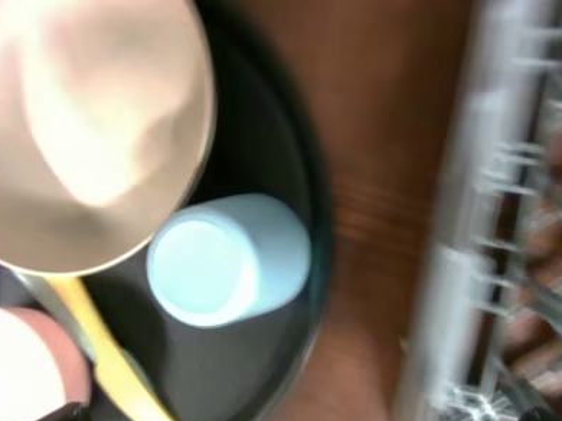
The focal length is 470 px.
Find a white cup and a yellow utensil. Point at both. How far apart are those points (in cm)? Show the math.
White cup: pixel (229, 250), depth: about 21.3 cm
Yellow utensil: pixel (121, 382), depth: about 31.6 cm
Offset across the image: about 12.6 cm
Depth offset = 31.6 - 21.3 = 10.3 cm
Total distance = sqrt(offset across the image^2 + depth offset^2) = sqrt(12.6^2 + 10.3^2) = 16.3 cm
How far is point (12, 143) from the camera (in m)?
0.316
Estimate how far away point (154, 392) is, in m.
0.323
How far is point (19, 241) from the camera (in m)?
0.292
